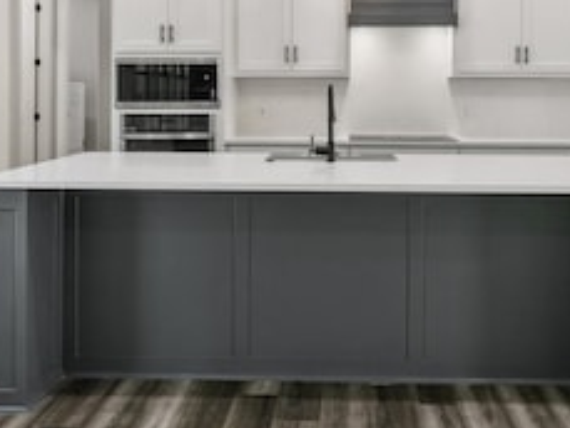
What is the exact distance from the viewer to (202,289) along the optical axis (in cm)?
354

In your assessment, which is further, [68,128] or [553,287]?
[68,128]

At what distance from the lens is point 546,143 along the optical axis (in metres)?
5.36

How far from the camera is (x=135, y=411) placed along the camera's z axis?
3274 mm

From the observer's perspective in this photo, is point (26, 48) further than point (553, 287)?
Yes

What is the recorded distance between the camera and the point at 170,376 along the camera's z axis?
11.8 ft

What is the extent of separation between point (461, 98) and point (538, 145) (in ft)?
2.46

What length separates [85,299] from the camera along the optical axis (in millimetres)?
3597

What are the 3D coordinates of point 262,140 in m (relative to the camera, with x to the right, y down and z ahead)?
(-0.14, -0.49, 5.48)

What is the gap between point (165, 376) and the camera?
11.8 ft

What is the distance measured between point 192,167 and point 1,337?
94cm

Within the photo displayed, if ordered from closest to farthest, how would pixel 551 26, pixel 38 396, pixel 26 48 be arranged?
pixel 38 396
pixel 551 26
pixel 26 48

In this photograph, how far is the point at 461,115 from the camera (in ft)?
19.4

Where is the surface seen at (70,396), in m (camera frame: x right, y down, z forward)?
(-0.83, 0.70, 3.45)

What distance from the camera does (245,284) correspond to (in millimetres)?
3509

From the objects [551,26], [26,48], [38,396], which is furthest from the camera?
[26,48]

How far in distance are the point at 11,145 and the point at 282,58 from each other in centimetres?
227

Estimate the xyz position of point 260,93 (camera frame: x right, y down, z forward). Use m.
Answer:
(-0.17, -0.87, 5.91)

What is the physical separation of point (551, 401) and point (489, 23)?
3.01 metres

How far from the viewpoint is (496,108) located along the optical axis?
589 cm

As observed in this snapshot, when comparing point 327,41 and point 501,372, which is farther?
point 327,41

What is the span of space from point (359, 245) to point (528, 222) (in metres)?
0.69

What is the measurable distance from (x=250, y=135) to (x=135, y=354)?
2.67 meters
